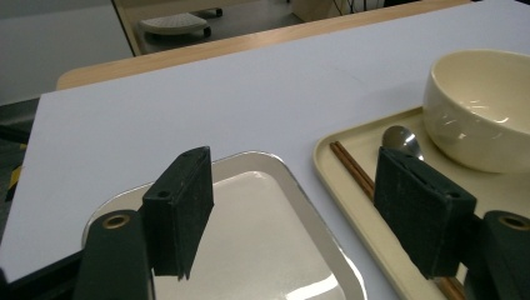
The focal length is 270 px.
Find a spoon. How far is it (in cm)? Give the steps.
Pixel: (400, 140)
Edge pixels: (384, 133), (419, 145)
Span in the image = √((419 - 384)² + (145 - 133)²) = 37 px
True span ≈ 3.2 cm
Distance = focal length × true span / span in the image = 270 × 3.2 / 37 = 23.4 cm
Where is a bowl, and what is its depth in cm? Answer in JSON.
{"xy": [478, 90], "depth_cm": 26.4}
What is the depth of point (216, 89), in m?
0.33
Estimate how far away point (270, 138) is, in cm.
26.8
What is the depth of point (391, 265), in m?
0.18
